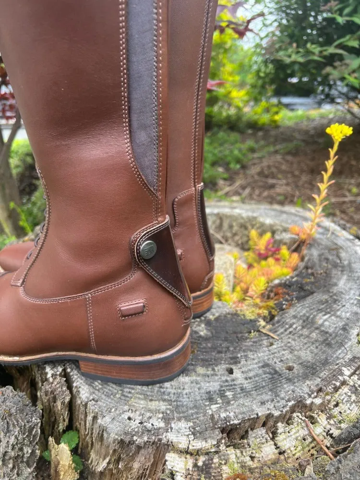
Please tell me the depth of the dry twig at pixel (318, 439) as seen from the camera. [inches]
12.4 in
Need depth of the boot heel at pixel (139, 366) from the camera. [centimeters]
33.4 cm
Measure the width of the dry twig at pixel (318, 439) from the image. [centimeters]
0.3 cm
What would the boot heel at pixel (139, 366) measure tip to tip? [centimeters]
7.4 cm
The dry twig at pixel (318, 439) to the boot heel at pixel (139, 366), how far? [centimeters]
12.7 cm
